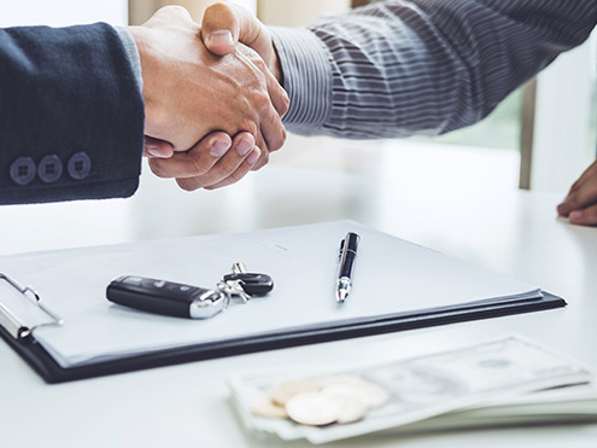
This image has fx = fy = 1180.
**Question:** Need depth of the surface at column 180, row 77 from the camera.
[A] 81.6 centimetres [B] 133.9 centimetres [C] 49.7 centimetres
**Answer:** A

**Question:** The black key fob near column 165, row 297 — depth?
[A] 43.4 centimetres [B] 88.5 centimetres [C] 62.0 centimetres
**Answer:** C

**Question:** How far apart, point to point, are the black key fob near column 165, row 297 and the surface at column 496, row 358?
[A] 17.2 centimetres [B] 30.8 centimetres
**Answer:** A

